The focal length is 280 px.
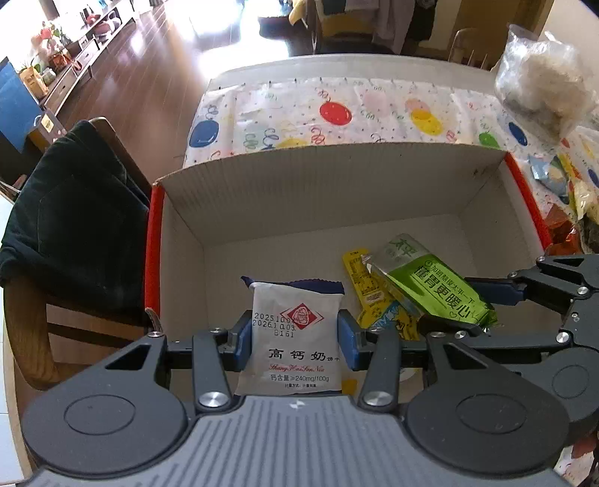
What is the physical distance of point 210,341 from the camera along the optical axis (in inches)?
3.74

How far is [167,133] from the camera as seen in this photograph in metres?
1.399

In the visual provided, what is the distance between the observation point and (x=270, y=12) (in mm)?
1722

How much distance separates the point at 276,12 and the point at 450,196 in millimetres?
2444

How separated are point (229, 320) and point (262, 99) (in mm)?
291

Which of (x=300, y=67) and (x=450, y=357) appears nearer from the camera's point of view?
(x=450, y=357)

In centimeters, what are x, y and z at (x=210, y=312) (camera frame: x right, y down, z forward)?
(-7.6, 5.5, 23.7)

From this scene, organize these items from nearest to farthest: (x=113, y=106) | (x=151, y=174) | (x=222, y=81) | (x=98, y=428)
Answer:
1. (x=98, y=428)
2. (x=222, y=81)
3. (x=151, y=174)
4. (x=113, y=106)

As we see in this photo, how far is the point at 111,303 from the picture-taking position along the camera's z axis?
0.396 meters

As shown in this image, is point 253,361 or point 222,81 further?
point 222,81

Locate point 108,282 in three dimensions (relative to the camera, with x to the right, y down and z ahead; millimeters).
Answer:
(-315, 53, 391)

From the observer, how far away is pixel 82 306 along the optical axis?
0.351 metres

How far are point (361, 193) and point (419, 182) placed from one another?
50mm

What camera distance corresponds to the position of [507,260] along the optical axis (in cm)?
19.4

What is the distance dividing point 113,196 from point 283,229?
1.136 feet

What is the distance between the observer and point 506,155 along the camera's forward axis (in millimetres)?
176

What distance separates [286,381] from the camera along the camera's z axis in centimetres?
12.8

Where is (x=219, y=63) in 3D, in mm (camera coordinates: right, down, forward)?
(-559, -1361, 1662)

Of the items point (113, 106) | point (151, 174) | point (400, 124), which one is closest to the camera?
point (400, 124)

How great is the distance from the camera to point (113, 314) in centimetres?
41.8

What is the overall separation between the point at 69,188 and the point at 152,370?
0.416 m

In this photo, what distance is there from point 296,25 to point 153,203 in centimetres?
227.1

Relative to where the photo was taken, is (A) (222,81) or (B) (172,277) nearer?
(B) (172,277)
